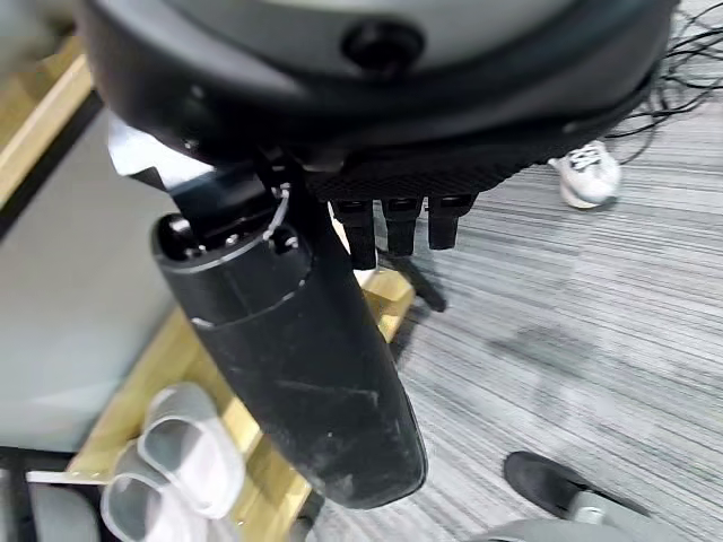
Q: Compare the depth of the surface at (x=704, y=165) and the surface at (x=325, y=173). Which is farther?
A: The surface at (x=704, y=165)
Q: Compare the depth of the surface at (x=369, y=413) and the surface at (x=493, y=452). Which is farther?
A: The surface at (x=493, y=452)
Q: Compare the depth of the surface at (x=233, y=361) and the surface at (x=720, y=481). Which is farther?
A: The surface at (x=720, y=481)
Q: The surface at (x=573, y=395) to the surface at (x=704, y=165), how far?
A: 46.8 centimeters
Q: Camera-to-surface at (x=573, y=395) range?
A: 55.8 centimeters
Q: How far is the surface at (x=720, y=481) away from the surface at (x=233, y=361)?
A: 66.7 centimeters
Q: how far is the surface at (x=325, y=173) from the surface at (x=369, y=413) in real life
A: 5.3 centimeters
